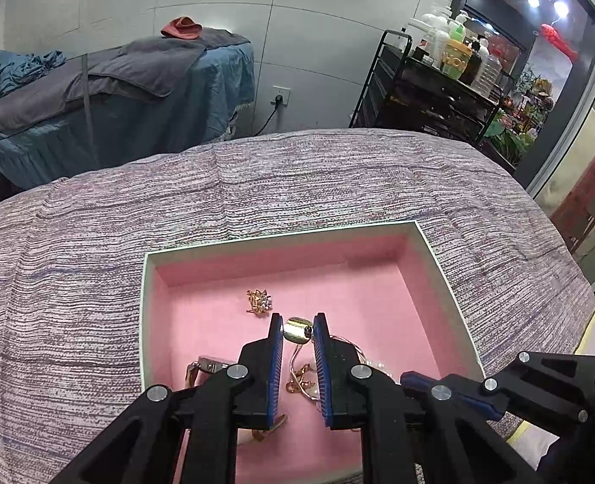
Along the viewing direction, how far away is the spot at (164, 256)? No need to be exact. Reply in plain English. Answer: The spot at (164, 256) is at a depth of 15cm.
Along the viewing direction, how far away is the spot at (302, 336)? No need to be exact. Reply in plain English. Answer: The spot at (302, 336) is at a depth of 11cm.
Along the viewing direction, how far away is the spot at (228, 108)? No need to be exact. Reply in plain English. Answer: The spot at (228, 108) is at a depth of 73cm.
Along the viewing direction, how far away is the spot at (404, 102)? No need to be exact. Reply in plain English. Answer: The spot at (404, 102) is at a depth of 64cm.
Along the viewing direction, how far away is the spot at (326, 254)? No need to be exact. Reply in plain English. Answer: The spot at (326, 254) is at a depth of 20cm.
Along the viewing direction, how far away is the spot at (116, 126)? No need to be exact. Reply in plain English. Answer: The spot at (116, 126) is at a depth of 51cm.
